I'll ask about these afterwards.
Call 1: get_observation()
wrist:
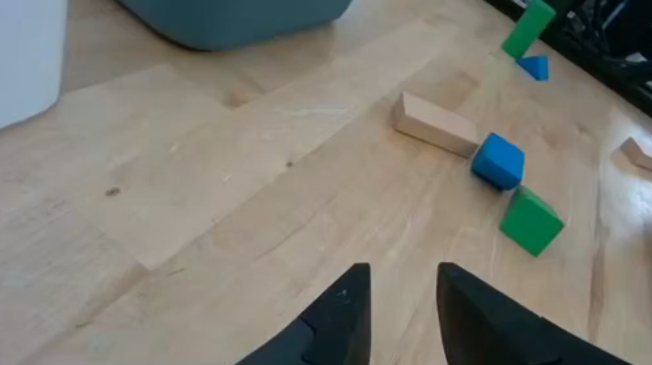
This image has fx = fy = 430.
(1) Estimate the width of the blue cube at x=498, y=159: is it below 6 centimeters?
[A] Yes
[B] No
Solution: A
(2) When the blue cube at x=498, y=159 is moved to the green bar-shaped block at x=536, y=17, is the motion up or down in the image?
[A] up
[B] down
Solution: A
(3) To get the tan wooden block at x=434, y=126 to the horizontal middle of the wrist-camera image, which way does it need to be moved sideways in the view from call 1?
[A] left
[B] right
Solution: A
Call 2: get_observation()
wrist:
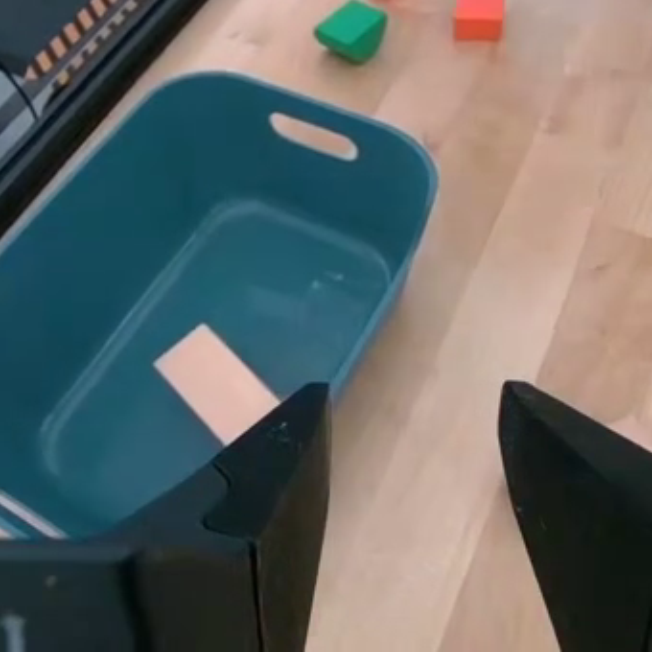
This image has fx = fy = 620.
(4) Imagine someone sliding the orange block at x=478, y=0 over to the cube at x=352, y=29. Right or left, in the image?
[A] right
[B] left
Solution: B
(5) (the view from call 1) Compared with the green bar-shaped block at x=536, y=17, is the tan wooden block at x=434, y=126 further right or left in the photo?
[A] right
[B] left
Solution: B
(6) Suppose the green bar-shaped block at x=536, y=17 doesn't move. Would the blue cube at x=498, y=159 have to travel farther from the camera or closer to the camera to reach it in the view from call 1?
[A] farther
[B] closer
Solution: A
